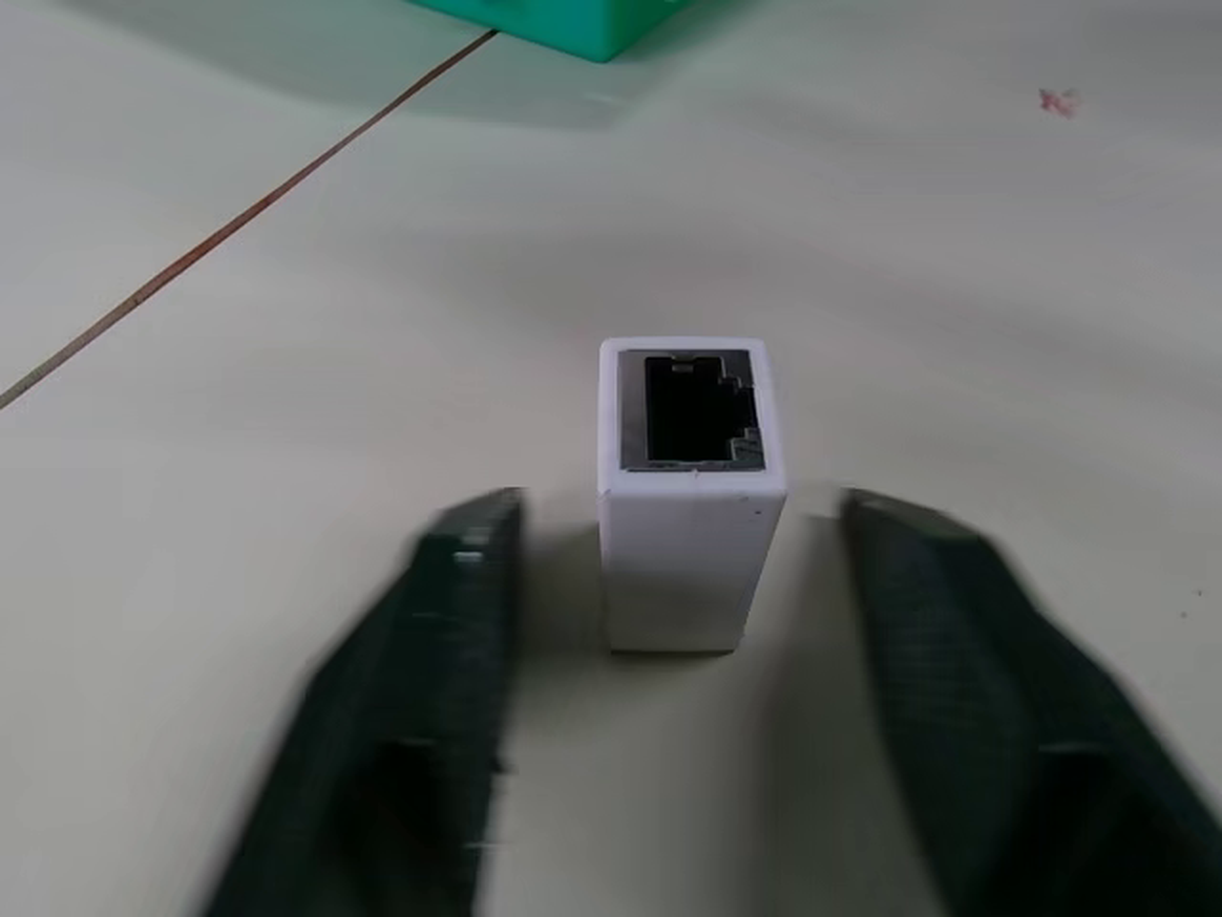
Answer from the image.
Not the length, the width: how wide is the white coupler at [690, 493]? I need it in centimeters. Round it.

approx. 2 centimeters

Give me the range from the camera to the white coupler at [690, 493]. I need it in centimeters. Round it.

approx. 7 centimeters

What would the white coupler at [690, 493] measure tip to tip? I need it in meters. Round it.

approx. 0.04 meters

